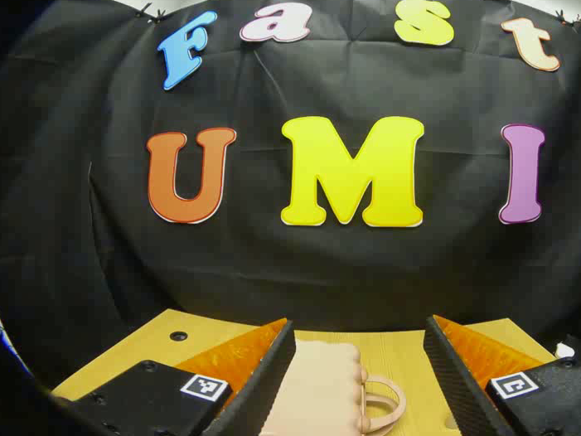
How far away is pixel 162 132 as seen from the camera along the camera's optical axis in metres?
0.70

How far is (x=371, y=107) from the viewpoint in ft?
1.78

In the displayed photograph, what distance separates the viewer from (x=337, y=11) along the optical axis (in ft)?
1.79

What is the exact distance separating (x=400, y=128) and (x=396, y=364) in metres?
0.62

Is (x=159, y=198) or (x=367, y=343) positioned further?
(x=159, y=198)

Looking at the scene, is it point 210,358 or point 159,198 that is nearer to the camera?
point 210,358

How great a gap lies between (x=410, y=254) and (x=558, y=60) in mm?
898

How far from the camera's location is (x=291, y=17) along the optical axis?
582 millimetres

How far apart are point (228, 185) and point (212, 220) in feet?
0.36

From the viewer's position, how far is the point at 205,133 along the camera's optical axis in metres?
0.67

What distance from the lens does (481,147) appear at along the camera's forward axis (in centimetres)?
48.7

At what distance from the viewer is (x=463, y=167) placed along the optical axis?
50.5cm

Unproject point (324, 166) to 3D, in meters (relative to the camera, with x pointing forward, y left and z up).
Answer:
(0.585, -0.074, 0.132)

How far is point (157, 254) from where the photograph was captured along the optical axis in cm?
73.2

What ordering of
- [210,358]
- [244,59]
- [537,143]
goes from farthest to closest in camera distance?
1. [244,59]
2. [537,143]
3. [210,358]

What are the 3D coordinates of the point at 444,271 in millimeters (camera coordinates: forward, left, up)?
(549, -363, -153)

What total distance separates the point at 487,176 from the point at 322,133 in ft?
1.36

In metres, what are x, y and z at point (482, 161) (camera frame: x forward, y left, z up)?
(0.491, -0.444, 0.156)

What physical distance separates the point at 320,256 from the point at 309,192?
169 millimetres

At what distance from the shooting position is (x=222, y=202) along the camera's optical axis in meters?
0.66

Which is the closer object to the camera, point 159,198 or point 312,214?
point 312,214

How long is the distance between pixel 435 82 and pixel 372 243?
48.3cm

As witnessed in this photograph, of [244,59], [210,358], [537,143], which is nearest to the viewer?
[210,358]
